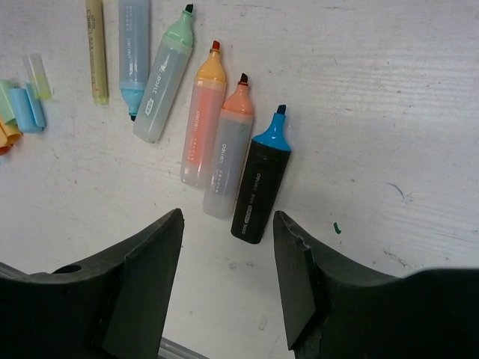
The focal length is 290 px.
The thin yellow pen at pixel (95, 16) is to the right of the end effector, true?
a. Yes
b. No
b
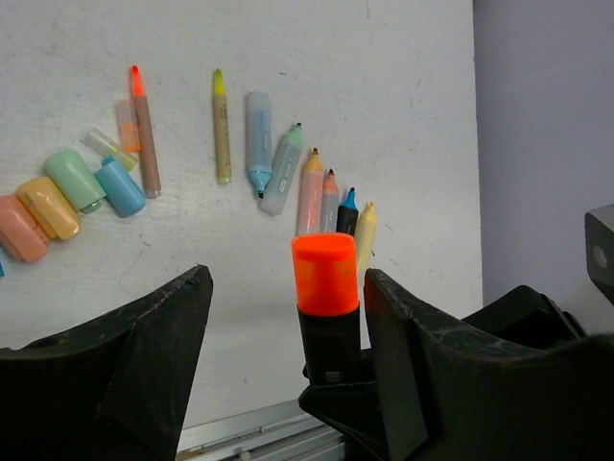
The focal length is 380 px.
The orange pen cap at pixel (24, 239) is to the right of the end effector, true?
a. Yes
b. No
b
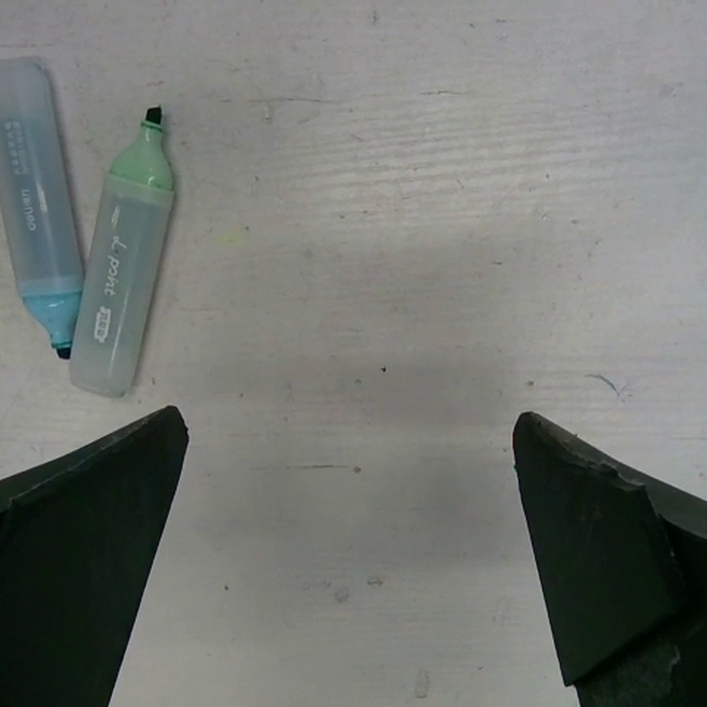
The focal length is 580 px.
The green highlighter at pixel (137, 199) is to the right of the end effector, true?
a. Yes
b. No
b
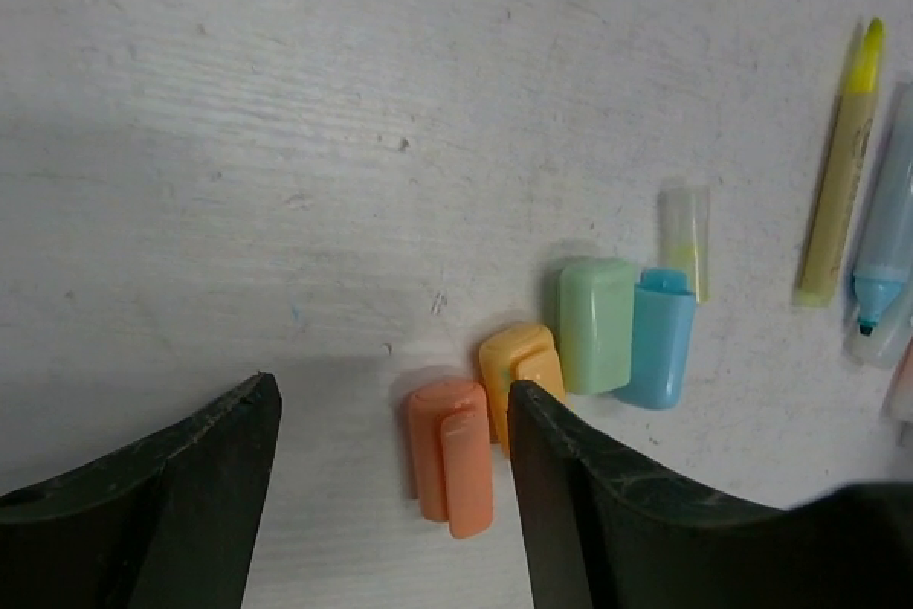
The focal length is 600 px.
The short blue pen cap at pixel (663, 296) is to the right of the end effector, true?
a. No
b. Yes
b
